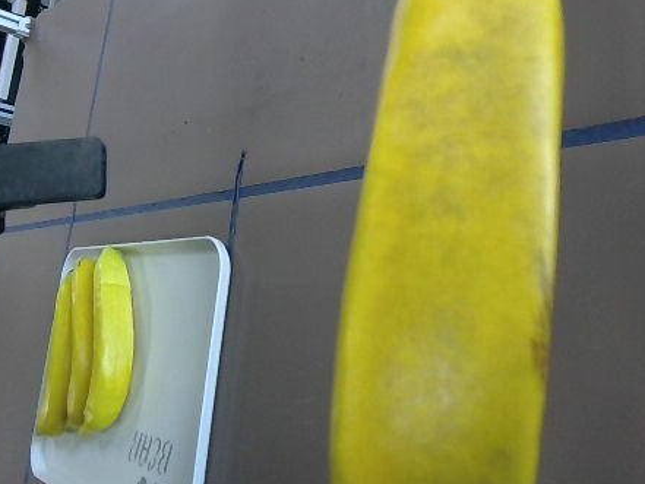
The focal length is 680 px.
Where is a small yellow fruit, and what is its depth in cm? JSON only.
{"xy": [53, 402], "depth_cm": 71.3}
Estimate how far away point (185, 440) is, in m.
0.583
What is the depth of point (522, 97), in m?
0.115
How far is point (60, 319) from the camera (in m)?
0.764
